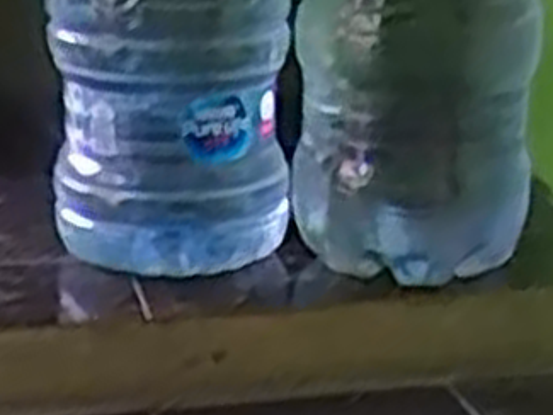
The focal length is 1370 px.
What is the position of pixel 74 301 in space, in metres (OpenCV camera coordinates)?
(-0.195, 0.091, 1.322)

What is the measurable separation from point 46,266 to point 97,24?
0.894ft

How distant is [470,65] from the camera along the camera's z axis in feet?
4.002

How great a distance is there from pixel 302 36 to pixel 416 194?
18.2 cm

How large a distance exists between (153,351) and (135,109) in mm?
221

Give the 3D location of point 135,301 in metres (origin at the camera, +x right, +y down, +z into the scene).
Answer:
(-0.128, 0.086, 1.249)

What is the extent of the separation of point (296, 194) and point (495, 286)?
0.704 ft

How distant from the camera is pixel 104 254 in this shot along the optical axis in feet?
4.327

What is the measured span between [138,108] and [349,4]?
21.4 cm

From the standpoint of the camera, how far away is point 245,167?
137.8 centimetres

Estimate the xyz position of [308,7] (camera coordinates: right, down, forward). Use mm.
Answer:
(30, -185, 1269)

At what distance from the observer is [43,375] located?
1.190 m

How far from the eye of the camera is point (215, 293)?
1.295m

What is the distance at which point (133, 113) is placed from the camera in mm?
1251

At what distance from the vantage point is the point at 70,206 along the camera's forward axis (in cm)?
131.1

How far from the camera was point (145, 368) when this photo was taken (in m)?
1.207

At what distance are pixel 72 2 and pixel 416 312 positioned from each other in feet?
1.375

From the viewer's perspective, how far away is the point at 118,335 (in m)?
1.221
